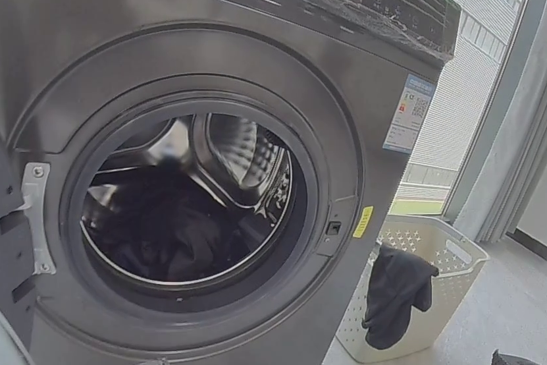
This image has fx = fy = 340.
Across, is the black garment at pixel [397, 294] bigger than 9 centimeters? yes
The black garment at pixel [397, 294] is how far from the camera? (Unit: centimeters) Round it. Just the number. 70
